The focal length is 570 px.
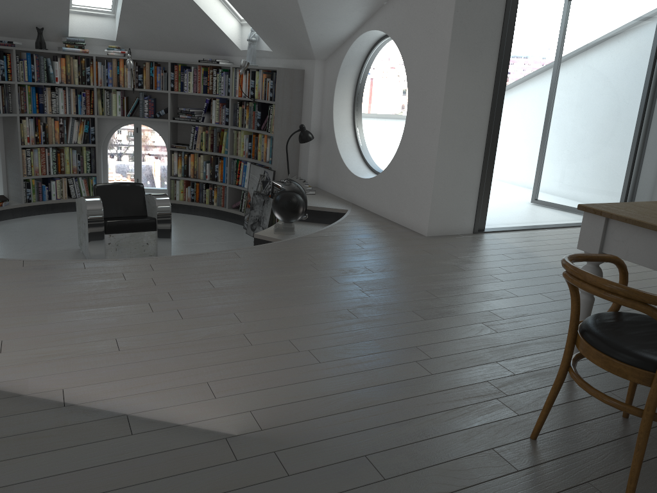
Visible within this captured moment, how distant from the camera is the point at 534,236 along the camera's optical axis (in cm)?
528

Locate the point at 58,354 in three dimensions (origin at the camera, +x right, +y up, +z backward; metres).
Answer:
(-1.18, -0.55, -2.50)

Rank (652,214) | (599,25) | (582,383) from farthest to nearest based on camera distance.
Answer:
1. (599,25)
2. (652,214)
3. (582,383)

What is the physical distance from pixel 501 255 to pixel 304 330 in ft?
7.46

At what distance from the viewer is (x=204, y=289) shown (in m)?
3.38

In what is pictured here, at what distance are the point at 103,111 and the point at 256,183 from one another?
235 cm

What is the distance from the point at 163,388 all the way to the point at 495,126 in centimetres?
382

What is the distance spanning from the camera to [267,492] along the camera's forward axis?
177 cm

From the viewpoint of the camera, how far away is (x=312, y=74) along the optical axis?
21.6ft

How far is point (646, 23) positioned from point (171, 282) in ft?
86.5

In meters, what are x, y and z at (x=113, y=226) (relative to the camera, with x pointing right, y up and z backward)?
(-2.13, 0.02, -5.65)

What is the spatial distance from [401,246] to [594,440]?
8.45 feet

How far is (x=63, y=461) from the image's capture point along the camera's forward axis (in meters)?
1.83

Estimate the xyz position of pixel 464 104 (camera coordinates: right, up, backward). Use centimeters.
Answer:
(115, 105, -480)

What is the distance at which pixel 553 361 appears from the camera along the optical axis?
110 inches

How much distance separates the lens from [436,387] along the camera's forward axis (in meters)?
2.46

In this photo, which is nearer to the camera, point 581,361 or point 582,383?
point 582,383

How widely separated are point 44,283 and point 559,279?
3.38 meters

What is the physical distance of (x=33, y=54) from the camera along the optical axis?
6.91 meters

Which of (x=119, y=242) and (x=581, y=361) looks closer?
(x=581, y=361)

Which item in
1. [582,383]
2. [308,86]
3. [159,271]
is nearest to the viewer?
[582,383]

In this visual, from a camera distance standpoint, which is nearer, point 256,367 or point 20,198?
point 256,367

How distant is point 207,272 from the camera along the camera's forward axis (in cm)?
366
